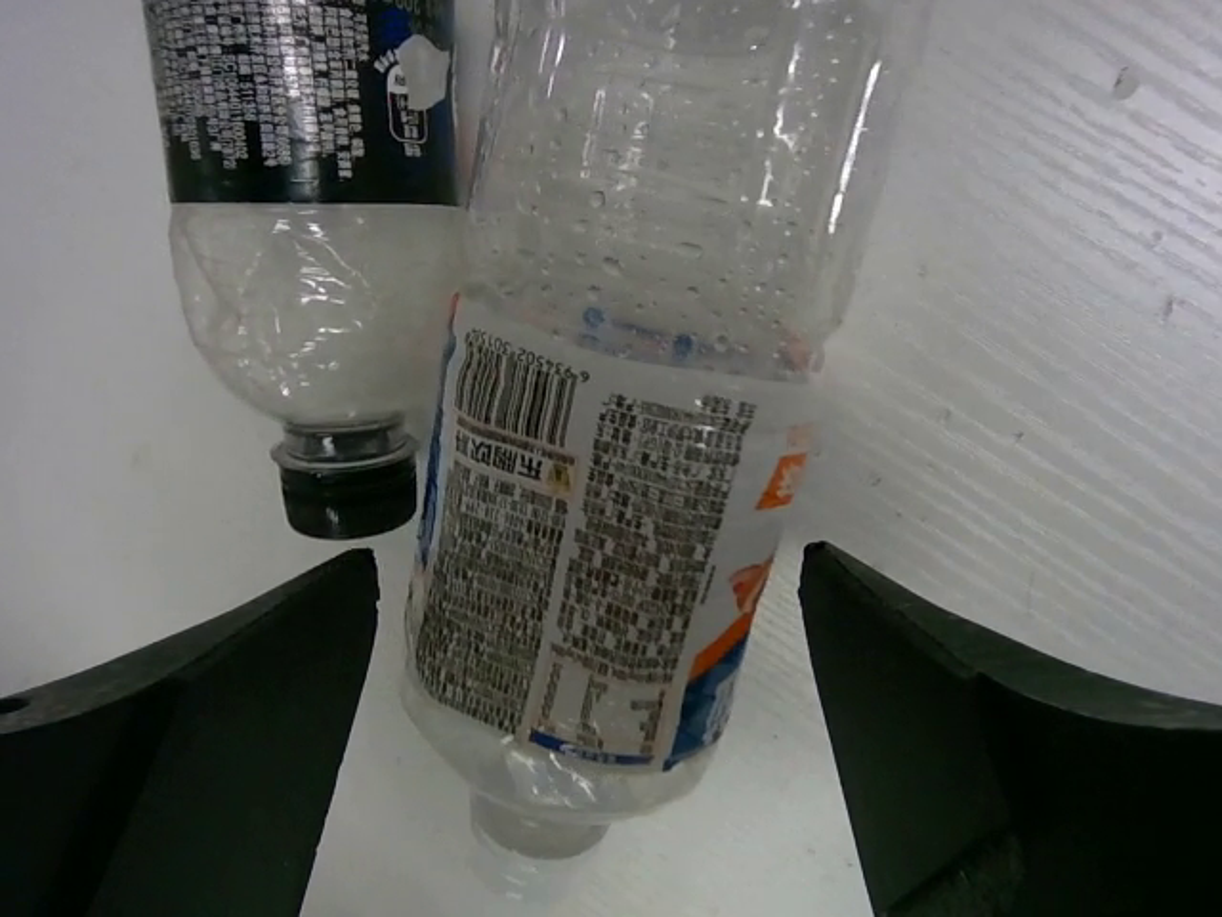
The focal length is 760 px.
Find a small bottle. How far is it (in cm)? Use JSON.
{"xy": [308, 113], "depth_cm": 12.6}
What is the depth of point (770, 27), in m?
0.147
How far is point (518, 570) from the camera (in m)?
0.121
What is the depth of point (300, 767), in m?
0.112
